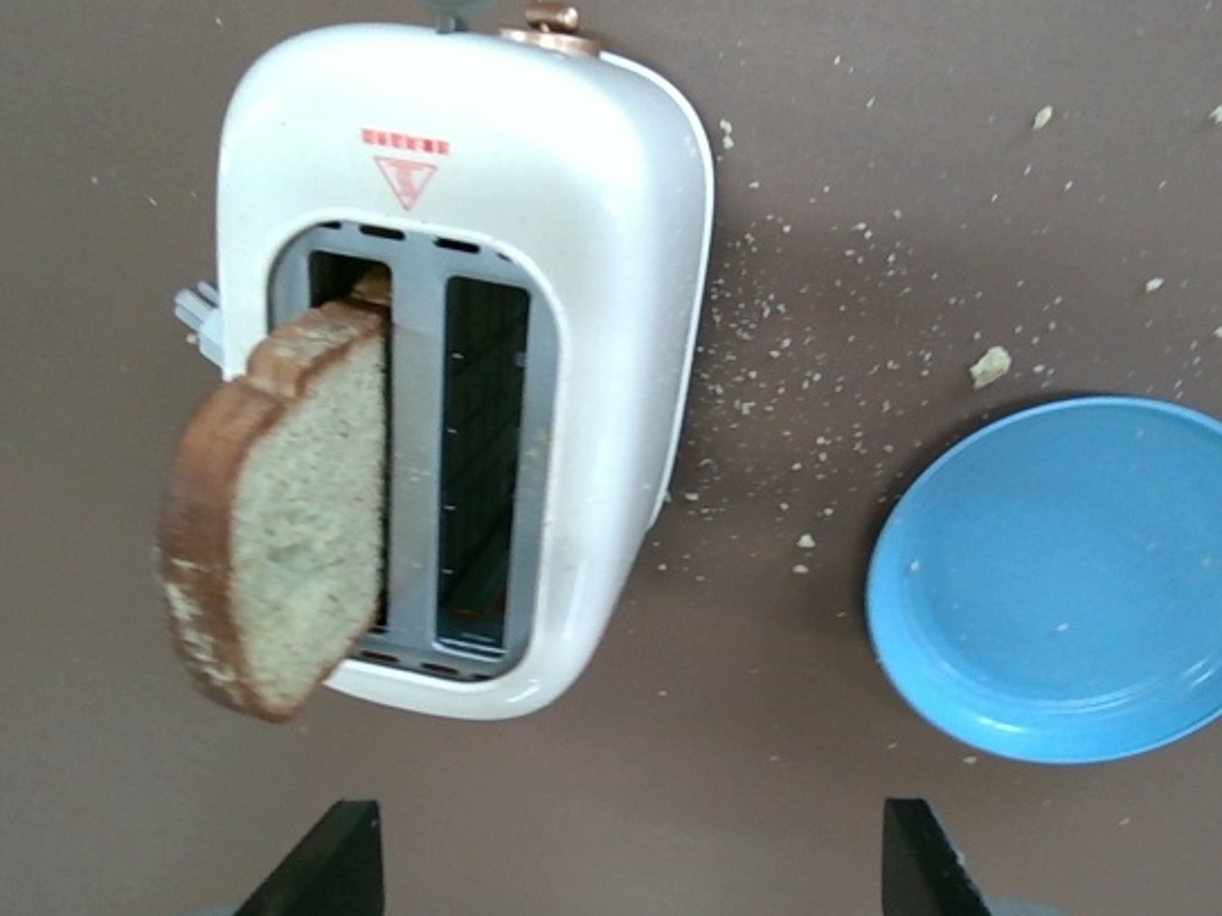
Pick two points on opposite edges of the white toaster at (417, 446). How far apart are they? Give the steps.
True size ≈ 21.7 cm
Edges: (378, 702), (481, 35)
Size in pixels = √((481 - 378)² + (702 - 35)²) = 675 px
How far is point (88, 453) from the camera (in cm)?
47.1
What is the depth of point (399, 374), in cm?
26.1
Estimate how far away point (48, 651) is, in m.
0.533
